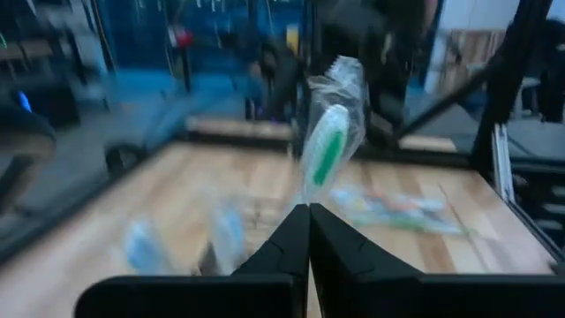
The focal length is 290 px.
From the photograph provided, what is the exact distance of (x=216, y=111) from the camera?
3837 millimetres

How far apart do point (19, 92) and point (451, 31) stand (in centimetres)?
504.7

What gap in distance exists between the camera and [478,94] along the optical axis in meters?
0.55

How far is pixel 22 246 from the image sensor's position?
39.2cm

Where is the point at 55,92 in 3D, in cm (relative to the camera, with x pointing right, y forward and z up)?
(-253.7, 313.0, 76.9)

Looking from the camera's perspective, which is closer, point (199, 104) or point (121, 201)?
point (121, 201)

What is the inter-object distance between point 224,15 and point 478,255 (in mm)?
4456

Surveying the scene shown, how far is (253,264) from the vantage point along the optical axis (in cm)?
6.2

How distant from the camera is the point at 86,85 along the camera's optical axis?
4008 millimetres

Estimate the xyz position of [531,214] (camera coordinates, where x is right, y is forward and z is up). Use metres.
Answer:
(0.541, 0.619, -0.115)

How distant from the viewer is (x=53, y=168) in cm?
242.6

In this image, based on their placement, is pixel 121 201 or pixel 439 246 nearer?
pixel 439 246

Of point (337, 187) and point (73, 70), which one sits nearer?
point (337, 187)

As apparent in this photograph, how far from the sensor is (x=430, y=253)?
399 mm

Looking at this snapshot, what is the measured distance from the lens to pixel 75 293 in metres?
0.33

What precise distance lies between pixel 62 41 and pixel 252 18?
247.6 cm

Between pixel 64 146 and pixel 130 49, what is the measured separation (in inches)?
94.51

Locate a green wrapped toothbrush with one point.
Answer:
(327, 149)
